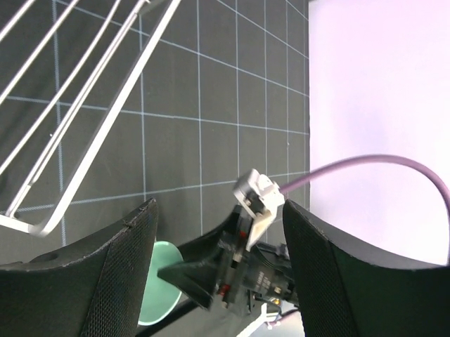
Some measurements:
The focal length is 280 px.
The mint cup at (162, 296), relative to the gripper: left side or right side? Left.
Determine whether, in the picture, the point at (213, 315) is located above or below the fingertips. Below.
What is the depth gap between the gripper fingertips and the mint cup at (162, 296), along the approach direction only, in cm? 1.7 cm forward.
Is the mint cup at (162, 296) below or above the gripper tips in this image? Below.
